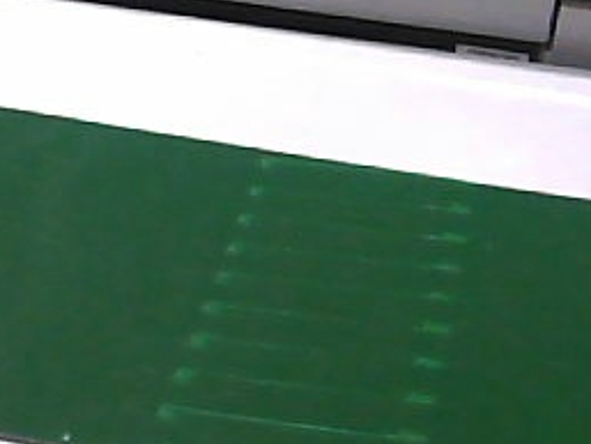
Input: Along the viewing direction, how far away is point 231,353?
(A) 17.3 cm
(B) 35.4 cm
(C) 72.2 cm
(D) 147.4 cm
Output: (B)
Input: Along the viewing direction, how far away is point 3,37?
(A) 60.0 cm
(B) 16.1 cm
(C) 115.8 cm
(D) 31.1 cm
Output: (A)
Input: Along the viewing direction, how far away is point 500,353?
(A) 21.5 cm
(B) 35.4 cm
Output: (B)
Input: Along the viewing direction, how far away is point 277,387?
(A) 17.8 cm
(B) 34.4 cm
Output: (B)
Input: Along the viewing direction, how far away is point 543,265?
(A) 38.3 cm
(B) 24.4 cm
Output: (A)
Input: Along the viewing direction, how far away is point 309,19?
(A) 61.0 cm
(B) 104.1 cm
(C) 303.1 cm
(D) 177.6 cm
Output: (A)
